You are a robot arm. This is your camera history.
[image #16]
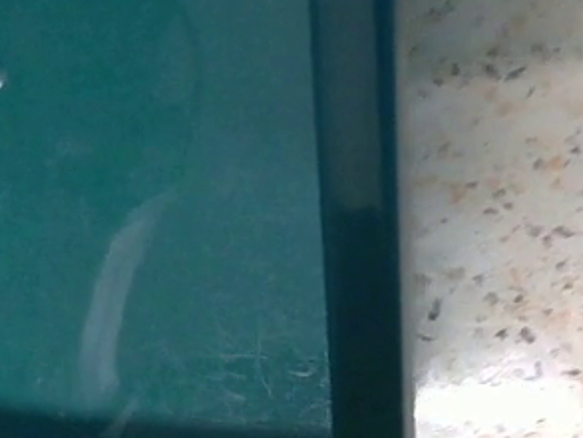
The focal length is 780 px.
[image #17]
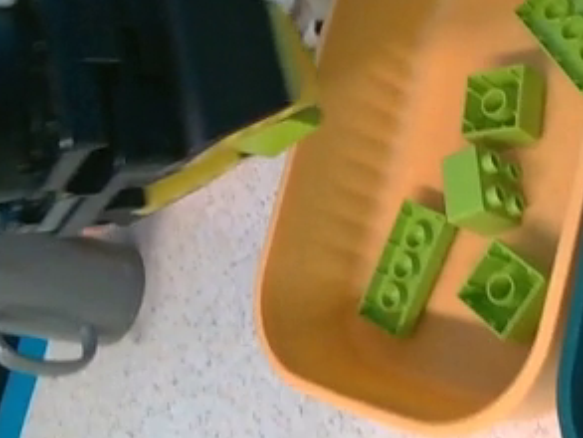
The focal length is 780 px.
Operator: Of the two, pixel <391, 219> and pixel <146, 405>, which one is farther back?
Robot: pixel <146, 405>
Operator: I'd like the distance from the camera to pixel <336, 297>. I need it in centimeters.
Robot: 40.1
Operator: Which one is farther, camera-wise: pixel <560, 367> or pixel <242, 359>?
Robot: pixel <242, 359>
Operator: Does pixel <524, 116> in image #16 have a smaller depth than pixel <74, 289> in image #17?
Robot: yes
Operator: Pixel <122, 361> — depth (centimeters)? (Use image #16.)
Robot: 15.7
